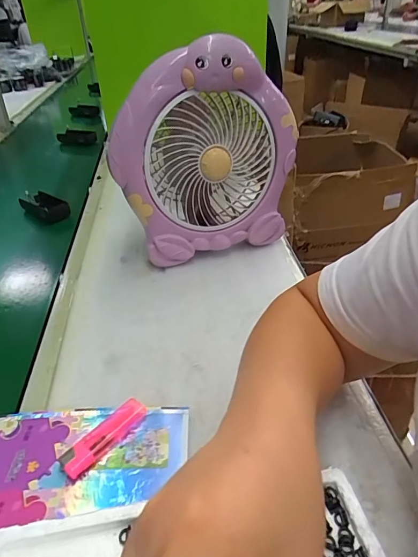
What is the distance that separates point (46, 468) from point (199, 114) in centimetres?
42.0

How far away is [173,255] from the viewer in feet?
1.80

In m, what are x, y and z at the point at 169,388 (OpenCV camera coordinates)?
(-0.038, 0.107, 0.391)

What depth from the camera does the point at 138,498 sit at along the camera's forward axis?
0.30 metres

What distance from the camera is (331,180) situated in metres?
1.29

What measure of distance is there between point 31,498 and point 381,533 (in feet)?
0.85

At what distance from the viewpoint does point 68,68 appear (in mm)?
2065

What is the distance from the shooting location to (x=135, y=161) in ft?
1.60

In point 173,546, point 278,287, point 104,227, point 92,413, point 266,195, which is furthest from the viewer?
point 104,227

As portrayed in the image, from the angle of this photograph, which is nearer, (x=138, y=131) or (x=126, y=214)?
(x=138, y=131)

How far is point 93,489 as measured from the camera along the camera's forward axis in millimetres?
309

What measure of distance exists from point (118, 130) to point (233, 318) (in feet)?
0.84

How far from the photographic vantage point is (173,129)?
489 mm

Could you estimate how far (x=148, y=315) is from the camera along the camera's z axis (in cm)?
48.2

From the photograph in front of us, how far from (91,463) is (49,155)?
36.90 inches

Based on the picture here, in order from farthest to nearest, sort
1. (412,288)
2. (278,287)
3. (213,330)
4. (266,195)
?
(266,195), (278,287), (213,330), (412,288)

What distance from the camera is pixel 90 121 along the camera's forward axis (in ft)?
4.58

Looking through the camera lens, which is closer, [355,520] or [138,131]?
[355,520]

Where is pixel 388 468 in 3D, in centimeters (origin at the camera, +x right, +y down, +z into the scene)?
(14.3, 15.2, 32.0)

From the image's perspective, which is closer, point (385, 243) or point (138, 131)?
point (385, 243)

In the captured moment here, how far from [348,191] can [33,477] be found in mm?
1250

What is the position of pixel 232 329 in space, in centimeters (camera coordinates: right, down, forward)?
(2.6, 5.8, 45.9)

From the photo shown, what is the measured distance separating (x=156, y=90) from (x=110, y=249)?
9.51 inches
